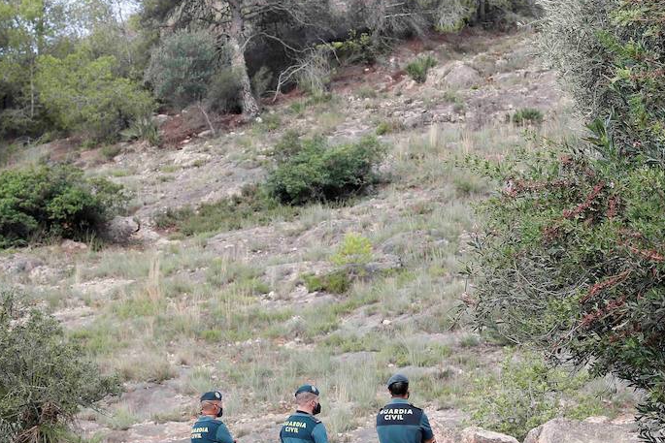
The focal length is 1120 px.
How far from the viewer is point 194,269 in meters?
30.8

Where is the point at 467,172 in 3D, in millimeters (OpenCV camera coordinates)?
(4005, -1474, 33893)

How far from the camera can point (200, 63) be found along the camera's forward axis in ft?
148

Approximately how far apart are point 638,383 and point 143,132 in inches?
1529

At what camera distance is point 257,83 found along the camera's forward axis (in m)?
47.2

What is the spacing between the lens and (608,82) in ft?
32.3

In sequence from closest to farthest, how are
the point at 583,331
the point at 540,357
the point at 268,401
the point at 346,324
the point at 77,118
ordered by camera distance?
the point at 583,331, the point at 540,357, the point at 268,401, the point at 346,324, the point at 77,118

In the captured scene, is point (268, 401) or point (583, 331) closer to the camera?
point (583, 331)

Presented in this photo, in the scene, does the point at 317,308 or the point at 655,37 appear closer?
the point at 655,37

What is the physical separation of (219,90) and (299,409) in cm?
3456

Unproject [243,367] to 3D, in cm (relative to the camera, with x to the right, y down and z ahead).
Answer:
(-186, 306, 2313)

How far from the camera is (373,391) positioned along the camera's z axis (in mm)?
20512

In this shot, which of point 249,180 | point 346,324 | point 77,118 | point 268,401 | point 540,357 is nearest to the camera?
point 540,357

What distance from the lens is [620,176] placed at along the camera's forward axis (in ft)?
23.2

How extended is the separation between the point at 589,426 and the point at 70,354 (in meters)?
7.38

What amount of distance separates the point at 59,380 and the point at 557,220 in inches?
389

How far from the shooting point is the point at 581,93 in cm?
1084

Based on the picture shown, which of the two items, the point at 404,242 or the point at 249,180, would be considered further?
the point at 249,180

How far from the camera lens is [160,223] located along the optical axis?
3634 centimetres

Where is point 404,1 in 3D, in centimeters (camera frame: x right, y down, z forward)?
(308, -958, 4922)

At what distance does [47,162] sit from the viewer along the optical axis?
1540 inches

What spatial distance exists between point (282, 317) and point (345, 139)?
14.2m

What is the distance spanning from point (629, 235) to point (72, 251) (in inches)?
1144
